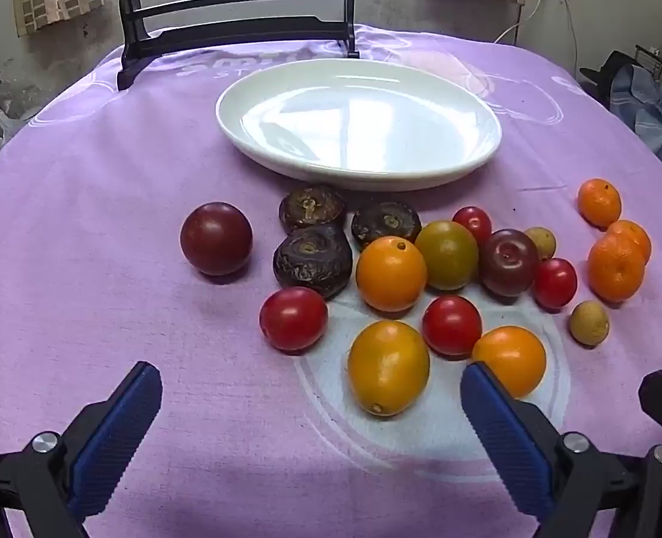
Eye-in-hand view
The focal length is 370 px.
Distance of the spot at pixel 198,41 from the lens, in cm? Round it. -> 46 centimetres.
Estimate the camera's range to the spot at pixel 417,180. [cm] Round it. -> 22 centimetres.
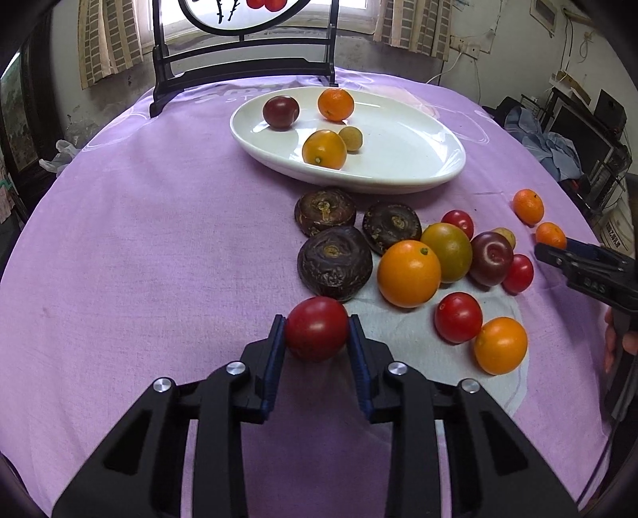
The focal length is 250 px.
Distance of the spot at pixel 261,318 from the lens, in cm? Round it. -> 13 centimetres.
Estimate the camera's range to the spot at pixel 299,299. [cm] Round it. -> 14 centimetres.
